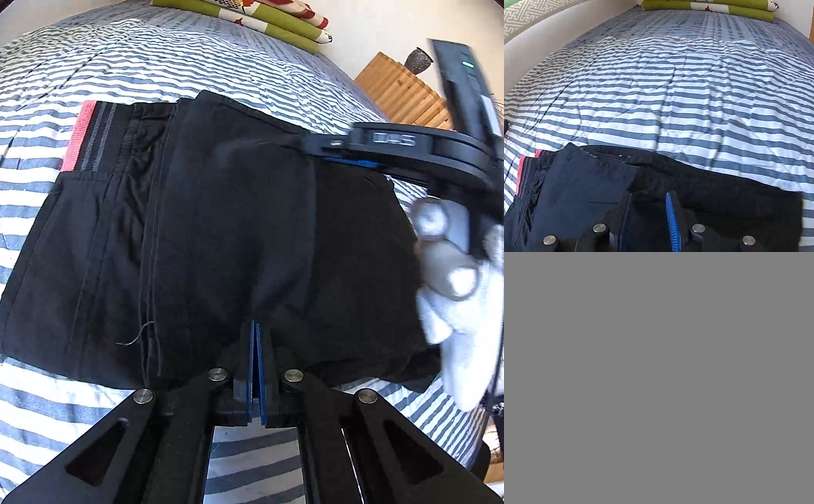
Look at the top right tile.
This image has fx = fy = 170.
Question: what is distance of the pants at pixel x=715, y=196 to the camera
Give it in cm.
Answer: 13.4 centimeters

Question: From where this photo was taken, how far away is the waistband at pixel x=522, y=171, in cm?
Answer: 17.4 centimeters

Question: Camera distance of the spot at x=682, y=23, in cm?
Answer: 60.9 centimeters

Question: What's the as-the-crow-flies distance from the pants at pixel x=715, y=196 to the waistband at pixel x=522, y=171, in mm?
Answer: 252 millimeters

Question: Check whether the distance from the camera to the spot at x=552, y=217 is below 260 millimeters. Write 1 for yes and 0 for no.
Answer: 1

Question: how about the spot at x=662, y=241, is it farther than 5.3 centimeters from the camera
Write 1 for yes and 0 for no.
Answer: 1

